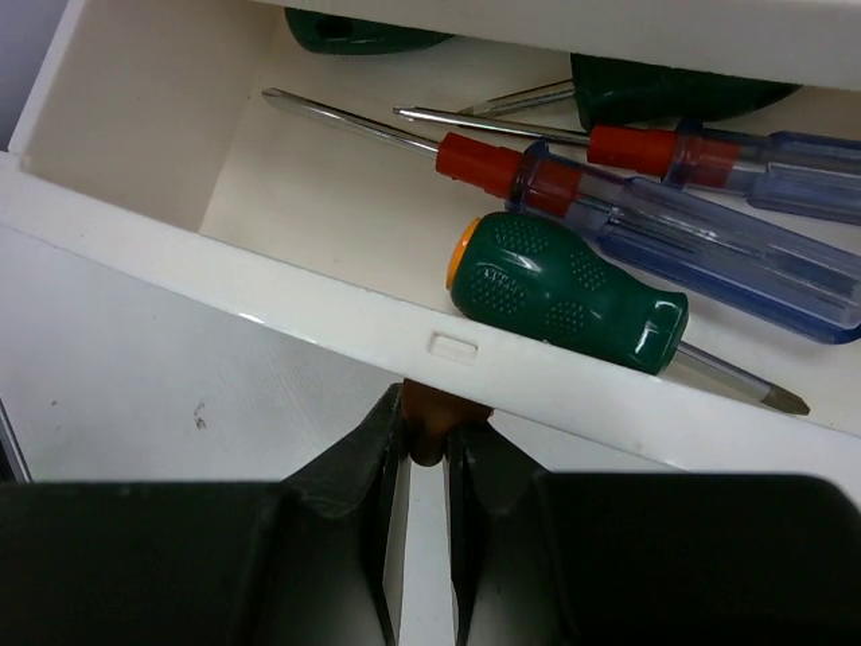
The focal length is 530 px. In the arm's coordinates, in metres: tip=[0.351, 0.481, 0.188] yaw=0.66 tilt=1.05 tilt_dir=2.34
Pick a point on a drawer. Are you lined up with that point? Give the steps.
Drawer: at (312, 222)
Where the gripper would land if it went straight down: (486, 407)
Offset right in the image: about -0.042 m
Offset up in the image: about 0.059 m
Image right, in the arm's axes = (cos(yaw), sin(yaw)) = (cos(0.66), sin(0.66)) = (0.790, 0.613)
Image up, in the arm's axes = (-sin(yaw), cos(yaw)) = (-0.613, 0.790)
Move = offset right * image right + offset up * image up = -0.042 * (0.790, 0.613) + 0.059 * (-0.613, 0.790) = (-0.069, 0.021) m
New position = tip + move = (0.351, 0.481) + (-0.069, 0.021) = (0.282, 0.502) m
Length of the move = sqrt((-0.069)^2 + 0.021^2) = 0.072 m
Lined up (within 0.02 m)? 0.072 >= 0.02, so no
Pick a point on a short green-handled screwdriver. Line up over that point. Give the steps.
Short green-handled screwdriver: at (525, 276)
Where the gripper would land if it went straight down: (486, 407)
Offset right in the image: about 0.029 m
Offset up in the image: about 0.031 m
Image right, in the arm's axes = (cos(yaw), sin(yaw)) = (cos(0.66), sin(0.66)) = (0.790, 0.613)
Image up, in the arm's axes = (-sin(yaw), cos(yaw)) = (-0.613, 0.790)
Move = offset right * image right + offset up * image up = 0.029 * (0.790, 0.613) + 0.031 * (-0.613, 0.790) = (0.004, 0.042) m
New position = tip + move = (0.351, 0.481) + (0.004, 0.042) = (0.355, 0.523) m
Length of the move = sqrt(0.004^2 + 0.042^2) = 0.042 m
Lined up to begin with (within 0.02 m)? 0.042 >= 0.02, so no
